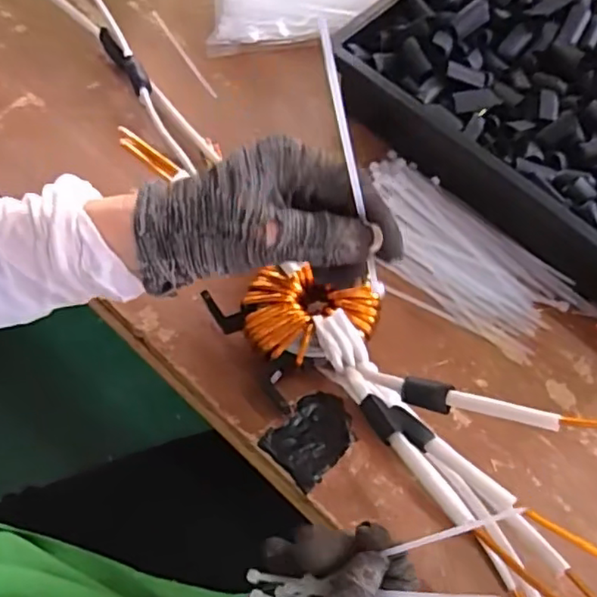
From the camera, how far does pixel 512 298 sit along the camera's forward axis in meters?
0.466

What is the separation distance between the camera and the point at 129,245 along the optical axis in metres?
0.316

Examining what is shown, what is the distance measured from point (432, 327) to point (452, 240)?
7.4 centimetres

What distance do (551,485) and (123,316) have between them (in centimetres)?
32.5

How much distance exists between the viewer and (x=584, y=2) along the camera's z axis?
53.4cm

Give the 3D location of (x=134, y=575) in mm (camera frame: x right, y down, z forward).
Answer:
(-128, 219, 445)

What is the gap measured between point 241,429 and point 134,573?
15.8 cm

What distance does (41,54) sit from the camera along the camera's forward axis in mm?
572

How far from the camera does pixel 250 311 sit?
414mm

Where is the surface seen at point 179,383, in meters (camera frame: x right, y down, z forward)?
(-0.087, 0.066, 0.438)

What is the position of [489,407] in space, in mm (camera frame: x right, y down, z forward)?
(107, 65, 337)

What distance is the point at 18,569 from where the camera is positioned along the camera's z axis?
0.407 meters

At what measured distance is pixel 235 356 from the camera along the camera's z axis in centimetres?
43.1

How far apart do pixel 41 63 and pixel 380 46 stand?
0.966ft

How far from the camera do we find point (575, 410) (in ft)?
1.399

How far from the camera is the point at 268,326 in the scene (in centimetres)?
40.5
